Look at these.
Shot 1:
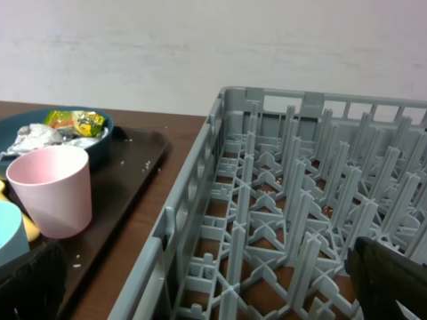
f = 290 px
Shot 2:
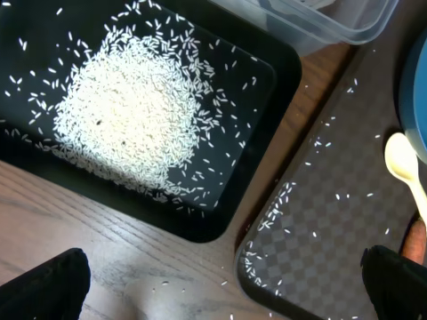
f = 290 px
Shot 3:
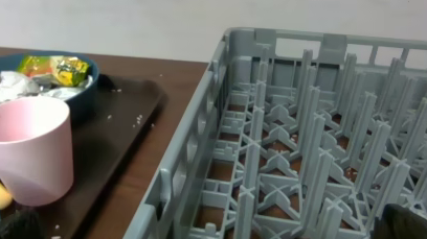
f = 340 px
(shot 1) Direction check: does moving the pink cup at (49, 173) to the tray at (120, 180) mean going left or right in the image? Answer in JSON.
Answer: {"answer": "right"}
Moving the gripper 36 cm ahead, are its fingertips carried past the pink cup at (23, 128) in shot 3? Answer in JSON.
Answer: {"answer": true}
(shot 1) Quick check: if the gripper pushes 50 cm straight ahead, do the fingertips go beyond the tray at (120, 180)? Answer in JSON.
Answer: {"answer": true}
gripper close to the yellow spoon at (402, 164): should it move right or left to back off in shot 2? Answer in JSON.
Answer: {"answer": "left"}
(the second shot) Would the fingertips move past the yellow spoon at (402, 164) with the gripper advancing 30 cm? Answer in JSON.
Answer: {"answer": true}
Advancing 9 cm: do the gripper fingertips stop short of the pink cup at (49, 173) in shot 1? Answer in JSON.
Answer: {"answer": true}
